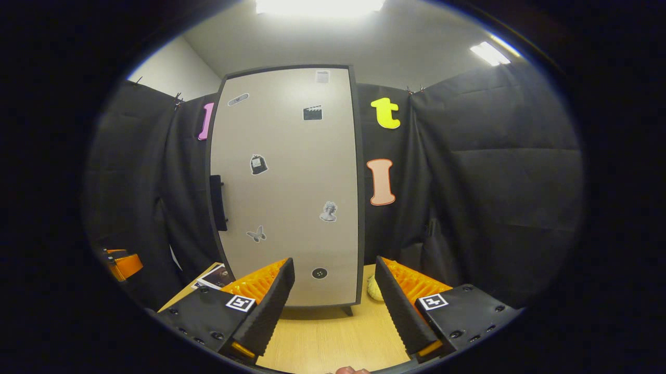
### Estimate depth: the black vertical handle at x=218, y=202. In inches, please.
From where the picture was taken, the black vertical handle at x=218, y=202 is about 12.4 inches away.

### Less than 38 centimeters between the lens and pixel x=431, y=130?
no

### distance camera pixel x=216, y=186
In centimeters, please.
The distance between the lens and pixel x=216, y=186 is 31.0 centimeters.

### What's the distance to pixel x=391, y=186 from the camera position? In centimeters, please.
The estimated depth of pixel x=391, y=186 from the camera is 109.3 centimeters.

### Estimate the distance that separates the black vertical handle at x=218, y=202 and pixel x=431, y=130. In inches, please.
As the crow flies, the black vertical handle at x=218, y=202 to pixel x=431, y=130 is 47.9 inches.

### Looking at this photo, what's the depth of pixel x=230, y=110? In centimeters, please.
Looking through the camera, pixel x=230, y=110 is about 32.8 centimeters away.

